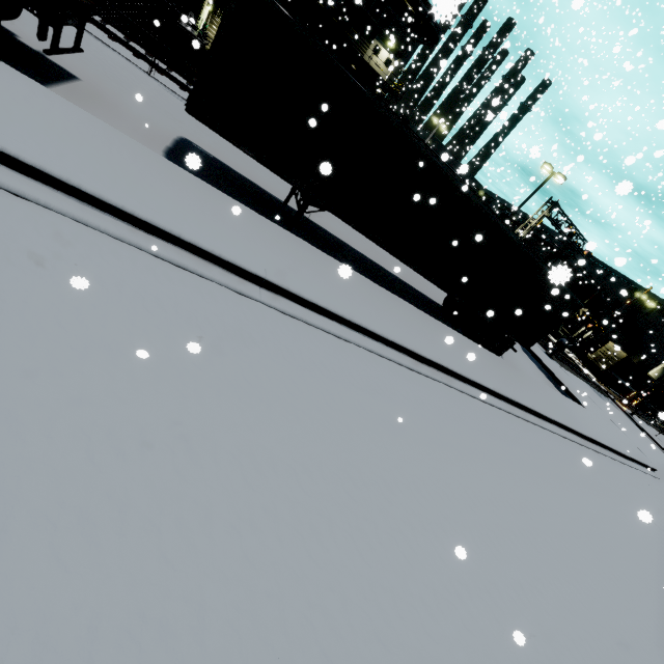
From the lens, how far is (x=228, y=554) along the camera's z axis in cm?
264

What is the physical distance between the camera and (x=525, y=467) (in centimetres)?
770

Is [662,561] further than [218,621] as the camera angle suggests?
Yes

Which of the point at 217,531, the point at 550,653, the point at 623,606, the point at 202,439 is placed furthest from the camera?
the point at 623,606

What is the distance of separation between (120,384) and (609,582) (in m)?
8.95

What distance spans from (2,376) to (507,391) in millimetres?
11219

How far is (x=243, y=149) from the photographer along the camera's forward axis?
8.11 metres

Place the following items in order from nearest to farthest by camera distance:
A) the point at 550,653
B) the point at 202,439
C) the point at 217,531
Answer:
the point at 217,531, the point at 202,439, the point at 550,653

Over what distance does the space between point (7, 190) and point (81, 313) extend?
2013 millimetres

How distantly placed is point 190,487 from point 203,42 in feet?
61.4

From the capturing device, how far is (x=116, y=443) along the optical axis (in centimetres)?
270

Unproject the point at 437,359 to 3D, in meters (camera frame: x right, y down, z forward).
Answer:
(2.63, 0.69, 8.29)

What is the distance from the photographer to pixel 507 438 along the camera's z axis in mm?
8312

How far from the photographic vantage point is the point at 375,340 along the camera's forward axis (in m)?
7.27

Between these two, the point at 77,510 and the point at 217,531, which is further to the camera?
the point at 217,531

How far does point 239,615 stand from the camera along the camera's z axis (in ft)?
7.88

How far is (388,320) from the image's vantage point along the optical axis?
8234 millimetres

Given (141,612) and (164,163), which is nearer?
(141,612)

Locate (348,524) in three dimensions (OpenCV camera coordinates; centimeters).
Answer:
(17, 206, 355)

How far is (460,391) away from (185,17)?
973cm

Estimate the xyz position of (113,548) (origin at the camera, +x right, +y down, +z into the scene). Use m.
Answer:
(-1.48, 1.46, 2.24)

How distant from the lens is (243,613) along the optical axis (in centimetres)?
243

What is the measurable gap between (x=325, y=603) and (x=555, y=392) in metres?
16.7
